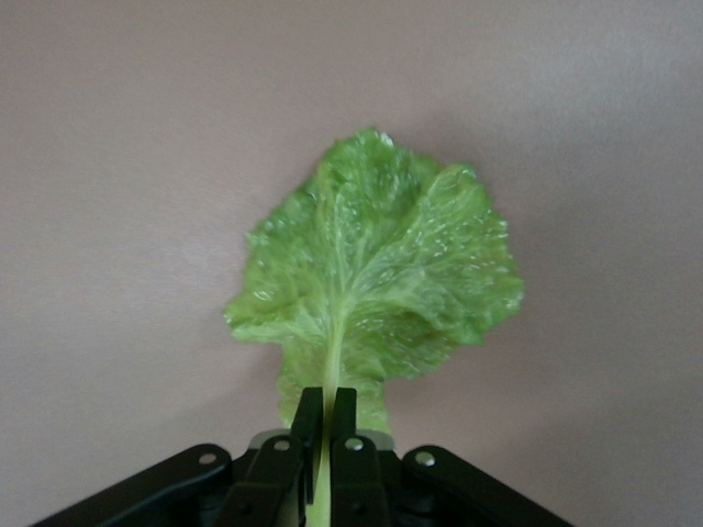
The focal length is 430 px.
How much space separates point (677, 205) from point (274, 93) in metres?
0.205

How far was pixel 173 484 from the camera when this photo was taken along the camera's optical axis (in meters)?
0.102

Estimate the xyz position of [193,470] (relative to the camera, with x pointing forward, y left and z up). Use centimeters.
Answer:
(10.8, 4.1, -5.2)

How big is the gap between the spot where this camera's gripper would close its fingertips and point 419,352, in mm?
65

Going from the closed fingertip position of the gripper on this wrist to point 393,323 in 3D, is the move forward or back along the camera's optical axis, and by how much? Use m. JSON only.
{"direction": "forward", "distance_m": 0.041}

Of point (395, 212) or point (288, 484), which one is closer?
point (288, 484)

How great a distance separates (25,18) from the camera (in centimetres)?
19.6

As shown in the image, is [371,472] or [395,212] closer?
[371,472]

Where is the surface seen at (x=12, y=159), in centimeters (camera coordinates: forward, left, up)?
(20.3, 16.5, 5.2)

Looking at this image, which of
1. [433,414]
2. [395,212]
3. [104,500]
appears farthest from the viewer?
[433,414]

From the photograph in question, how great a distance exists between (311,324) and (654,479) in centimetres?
20.2

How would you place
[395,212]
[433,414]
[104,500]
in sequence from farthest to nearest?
[433,414] → [395,212] → [104,500]

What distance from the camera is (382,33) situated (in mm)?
198

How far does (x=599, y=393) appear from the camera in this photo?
8.68 inches

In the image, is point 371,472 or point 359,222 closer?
point 371,472

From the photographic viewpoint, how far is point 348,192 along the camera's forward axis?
19.8cm

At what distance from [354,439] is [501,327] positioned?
4.72 inches

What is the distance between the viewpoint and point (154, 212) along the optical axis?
207mm

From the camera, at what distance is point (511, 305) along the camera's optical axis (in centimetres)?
20.4

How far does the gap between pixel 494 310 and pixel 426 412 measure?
0.065m

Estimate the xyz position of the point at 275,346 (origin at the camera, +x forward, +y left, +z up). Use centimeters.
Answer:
(21.5, 4.0, -4.0)

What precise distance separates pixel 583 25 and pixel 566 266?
114 millimetres

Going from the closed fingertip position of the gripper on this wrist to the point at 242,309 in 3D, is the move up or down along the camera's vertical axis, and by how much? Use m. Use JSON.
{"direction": "up", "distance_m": 0.042}

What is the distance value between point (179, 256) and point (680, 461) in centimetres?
28.2

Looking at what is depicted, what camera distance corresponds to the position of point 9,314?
212mm

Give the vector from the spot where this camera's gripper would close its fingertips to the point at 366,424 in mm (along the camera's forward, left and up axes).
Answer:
(51, -16, -17)

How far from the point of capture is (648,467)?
226mm
